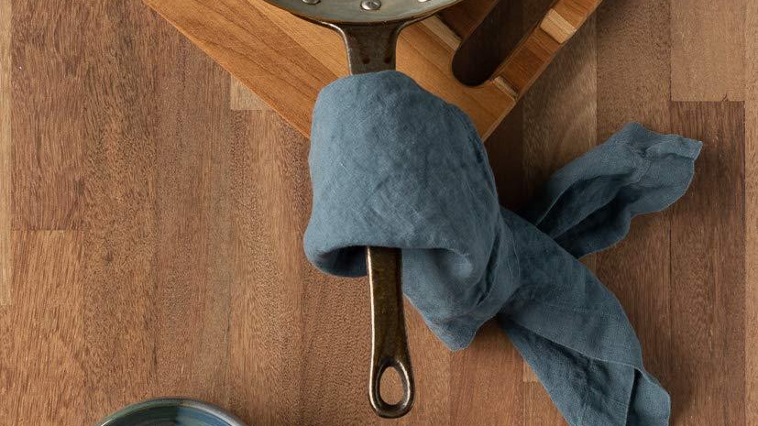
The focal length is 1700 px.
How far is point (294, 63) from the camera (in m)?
0.998
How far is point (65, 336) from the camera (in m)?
1.052
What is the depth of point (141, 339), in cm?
104.9
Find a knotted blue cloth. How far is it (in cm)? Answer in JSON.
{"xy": [500, 251], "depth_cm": 96.4}
